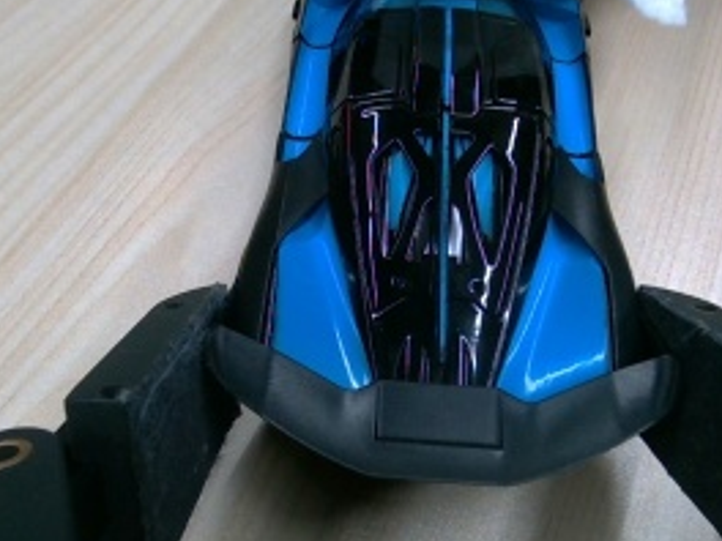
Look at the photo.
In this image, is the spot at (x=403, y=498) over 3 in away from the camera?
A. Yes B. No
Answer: A.
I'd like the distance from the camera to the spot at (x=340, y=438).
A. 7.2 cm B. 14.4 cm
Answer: A.
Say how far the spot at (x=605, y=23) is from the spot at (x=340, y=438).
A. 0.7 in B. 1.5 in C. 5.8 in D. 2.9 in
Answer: C.
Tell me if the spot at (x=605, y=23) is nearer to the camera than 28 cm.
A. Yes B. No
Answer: A.
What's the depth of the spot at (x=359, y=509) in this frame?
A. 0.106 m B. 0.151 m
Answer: A.
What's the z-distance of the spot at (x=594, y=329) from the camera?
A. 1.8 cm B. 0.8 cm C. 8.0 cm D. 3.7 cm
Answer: C.
